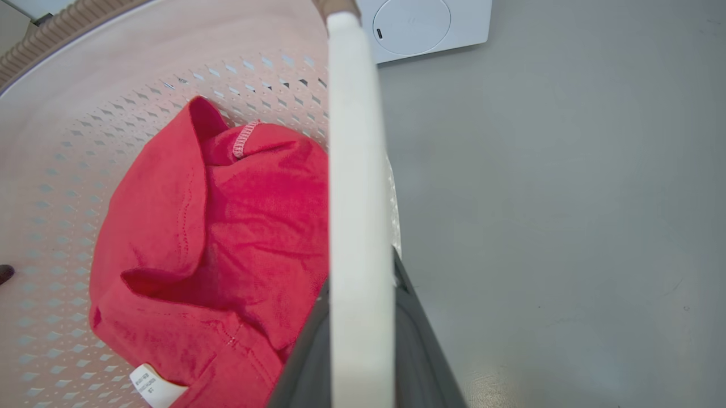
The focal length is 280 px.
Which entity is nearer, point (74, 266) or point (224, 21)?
point (224, 21)

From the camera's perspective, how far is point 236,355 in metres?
0.151

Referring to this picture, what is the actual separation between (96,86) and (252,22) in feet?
0.365

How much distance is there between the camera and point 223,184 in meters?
0.164

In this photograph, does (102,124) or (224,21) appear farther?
(102,124)

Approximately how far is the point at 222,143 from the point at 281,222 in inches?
2.36

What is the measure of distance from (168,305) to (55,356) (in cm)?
13.7

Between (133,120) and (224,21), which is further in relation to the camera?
(133,120)

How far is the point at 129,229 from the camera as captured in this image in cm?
16.4

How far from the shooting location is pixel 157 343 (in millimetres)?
149

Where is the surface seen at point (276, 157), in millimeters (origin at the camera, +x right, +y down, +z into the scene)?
(-51, -29, 166)

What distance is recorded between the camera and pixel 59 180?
0.190 metres

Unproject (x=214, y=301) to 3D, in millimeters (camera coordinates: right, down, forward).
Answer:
(-85, 56, 160)

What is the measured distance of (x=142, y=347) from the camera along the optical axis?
0.148m

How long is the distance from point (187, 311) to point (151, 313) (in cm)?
1.7

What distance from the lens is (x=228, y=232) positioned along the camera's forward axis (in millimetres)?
163

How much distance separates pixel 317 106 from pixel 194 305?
131mm

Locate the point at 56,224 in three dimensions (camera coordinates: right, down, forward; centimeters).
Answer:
(-22.8, 1.3, 19.7)

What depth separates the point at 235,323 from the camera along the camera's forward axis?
0.152 metres

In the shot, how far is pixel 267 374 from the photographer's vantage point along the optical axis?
15.2 cm

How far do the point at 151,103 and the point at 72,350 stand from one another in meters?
0.190
